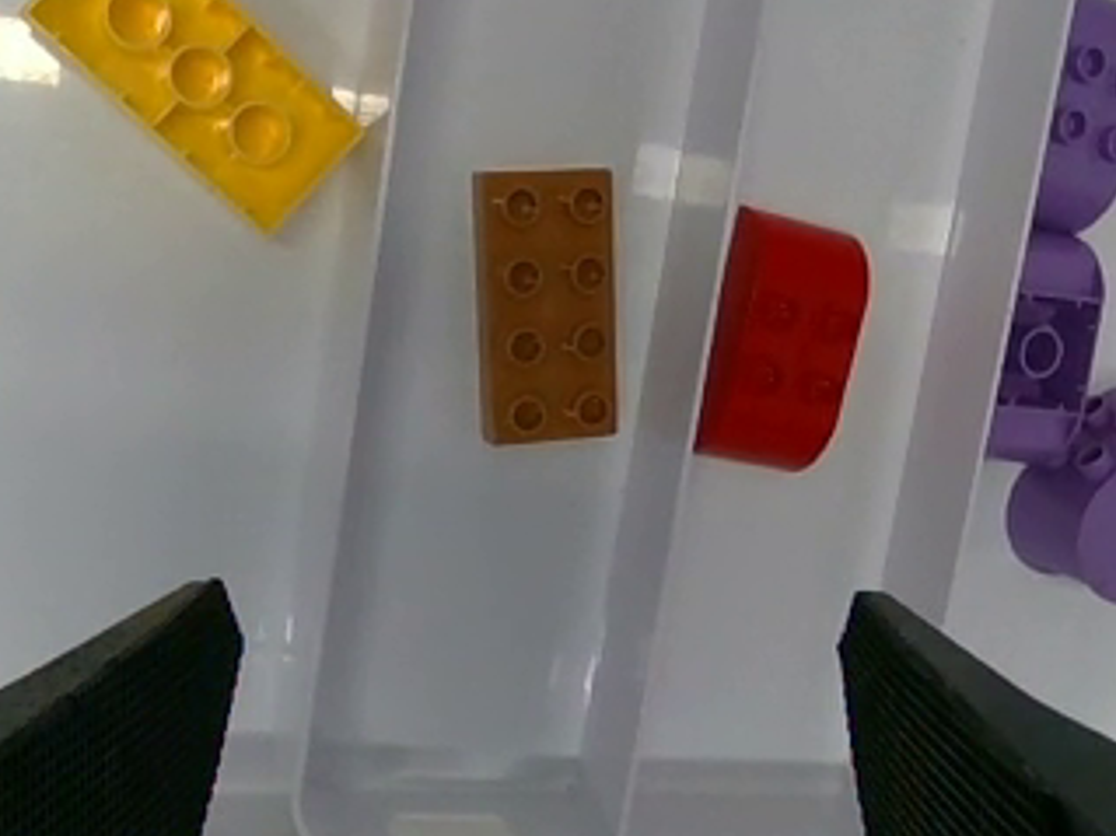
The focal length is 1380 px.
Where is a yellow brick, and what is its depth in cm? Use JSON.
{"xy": [145, 19], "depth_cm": 27.3}
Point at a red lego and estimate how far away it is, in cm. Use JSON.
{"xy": [795, 281], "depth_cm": 32.9}
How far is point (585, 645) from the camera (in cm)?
34.9
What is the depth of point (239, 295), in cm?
30.5
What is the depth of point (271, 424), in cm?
31.3
